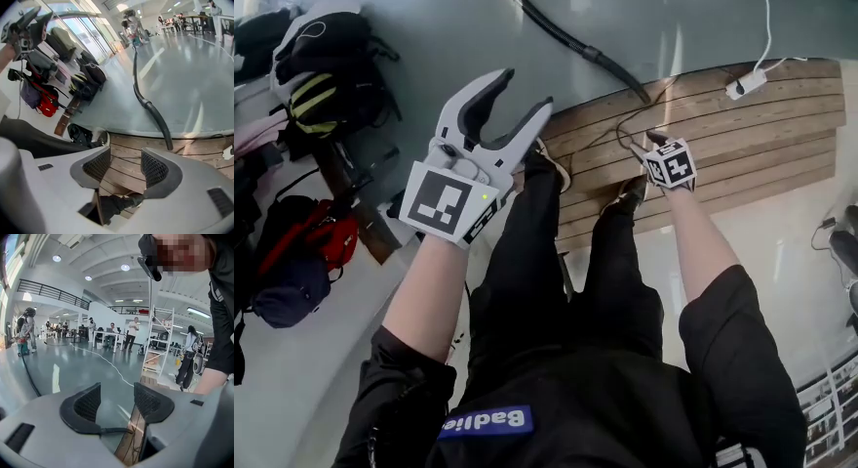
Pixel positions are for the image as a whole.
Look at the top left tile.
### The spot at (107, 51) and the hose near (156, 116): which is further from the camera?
the spot at (107, 51)

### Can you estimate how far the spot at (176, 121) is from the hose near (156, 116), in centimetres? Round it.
11 cm

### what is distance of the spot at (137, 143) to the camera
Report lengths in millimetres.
439 mm

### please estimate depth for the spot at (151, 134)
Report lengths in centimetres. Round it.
37 cm

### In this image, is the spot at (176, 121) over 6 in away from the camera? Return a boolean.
true

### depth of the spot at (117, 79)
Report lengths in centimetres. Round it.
90 cm

